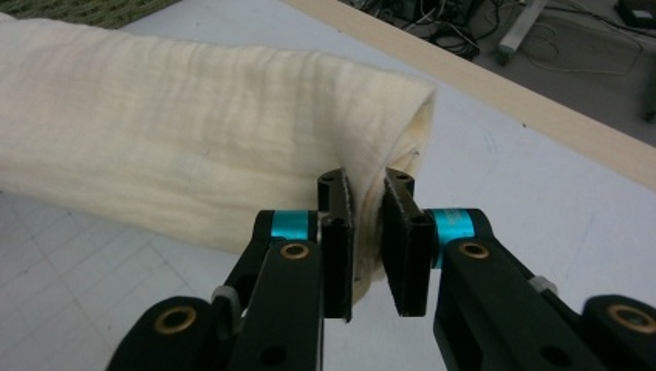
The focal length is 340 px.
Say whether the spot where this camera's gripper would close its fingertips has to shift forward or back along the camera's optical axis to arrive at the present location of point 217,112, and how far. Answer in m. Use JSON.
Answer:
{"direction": "forward", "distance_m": 0.028}

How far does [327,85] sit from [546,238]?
0.612 feet

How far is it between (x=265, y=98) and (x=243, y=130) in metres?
0.015

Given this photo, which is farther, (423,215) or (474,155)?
(474,155)

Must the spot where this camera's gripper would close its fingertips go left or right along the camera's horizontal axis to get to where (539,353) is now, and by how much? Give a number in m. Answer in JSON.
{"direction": "right", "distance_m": 0.020}

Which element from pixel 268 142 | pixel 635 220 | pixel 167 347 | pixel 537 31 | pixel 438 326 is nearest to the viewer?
pixel 167 347

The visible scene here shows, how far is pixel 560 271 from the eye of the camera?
8.04 inches

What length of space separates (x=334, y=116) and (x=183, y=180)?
0.222ft

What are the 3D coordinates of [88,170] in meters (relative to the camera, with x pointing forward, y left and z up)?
(0.147, 0.105, 0.006)

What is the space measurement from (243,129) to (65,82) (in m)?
0.107

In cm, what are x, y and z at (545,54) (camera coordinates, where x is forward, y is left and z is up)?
(139.6, -91.1, 54.5)

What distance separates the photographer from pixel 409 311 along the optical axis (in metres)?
0.082

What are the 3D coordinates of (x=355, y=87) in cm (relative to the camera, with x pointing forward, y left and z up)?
(11.4, -0.9, 3.3)

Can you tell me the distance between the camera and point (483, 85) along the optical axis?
0.308 metres

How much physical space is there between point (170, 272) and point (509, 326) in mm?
195

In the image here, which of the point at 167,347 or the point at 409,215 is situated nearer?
the point at 167,347

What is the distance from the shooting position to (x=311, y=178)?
0.414 feet

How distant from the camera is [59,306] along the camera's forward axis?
0.617 feet

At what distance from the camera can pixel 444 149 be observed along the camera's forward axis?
0.258 metres

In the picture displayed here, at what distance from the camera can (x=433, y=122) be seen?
273mm

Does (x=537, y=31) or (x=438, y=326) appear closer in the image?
(x=438, y=326)

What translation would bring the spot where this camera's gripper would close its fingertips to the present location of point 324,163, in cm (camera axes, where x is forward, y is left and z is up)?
(1.0, 1.0, 1.4)

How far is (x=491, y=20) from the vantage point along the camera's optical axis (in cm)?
154.6

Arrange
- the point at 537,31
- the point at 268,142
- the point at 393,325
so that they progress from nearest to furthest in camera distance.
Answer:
1. the point at 268,142
2. the point at 393,325
3. the point at 537,31

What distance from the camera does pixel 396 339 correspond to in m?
0.182

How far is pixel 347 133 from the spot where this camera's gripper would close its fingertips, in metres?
0.024

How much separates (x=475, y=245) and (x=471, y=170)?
7.62 inches
